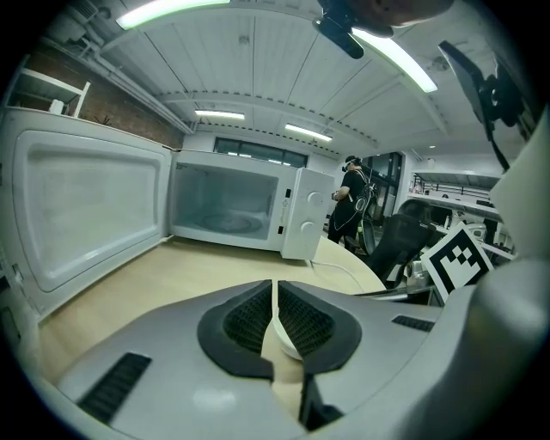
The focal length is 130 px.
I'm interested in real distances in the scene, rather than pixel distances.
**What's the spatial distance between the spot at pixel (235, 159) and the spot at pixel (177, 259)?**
About 282 millimetres, straight-line.

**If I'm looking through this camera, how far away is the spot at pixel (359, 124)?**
2266 millimetres from the camera.

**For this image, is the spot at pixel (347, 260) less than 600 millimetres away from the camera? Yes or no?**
yes

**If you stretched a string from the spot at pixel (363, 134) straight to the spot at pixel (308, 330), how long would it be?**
4043 millimetres or so.

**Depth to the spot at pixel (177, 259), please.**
About 256 millimetres.

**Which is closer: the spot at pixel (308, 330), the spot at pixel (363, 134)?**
The spot at pixel (308, 330) is nearer the lens.

